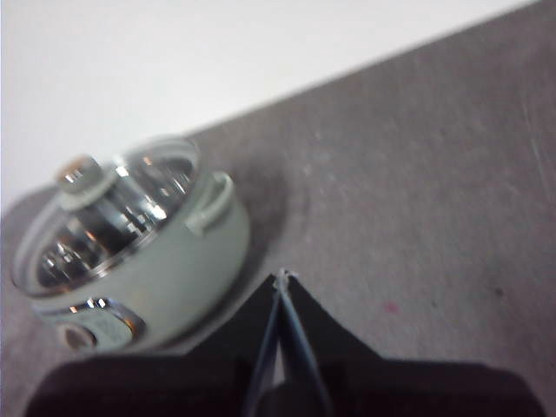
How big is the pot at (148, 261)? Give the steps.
Actual size ~ 21.6 cm
Edges: (48, 322), (212, 171)
Size in the image = sqrt((212 - 48)**2 + (322 - 171)**2) = 223 px
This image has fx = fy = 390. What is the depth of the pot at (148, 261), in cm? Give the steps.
Distance from the camera = focal length * actual size / size in the image = 390 * 21.6 / 223 = 37.8 cm
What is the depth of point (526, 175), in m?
0.394
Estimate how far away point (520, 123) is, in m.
0.447
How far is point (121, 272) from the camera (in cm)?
35.9
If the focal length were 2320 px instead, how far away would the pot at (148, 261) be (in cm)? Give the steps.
Distance from the camera = focal length * actual size / size in the image = 2320 * 21.6 / 223 = 224.7 cm
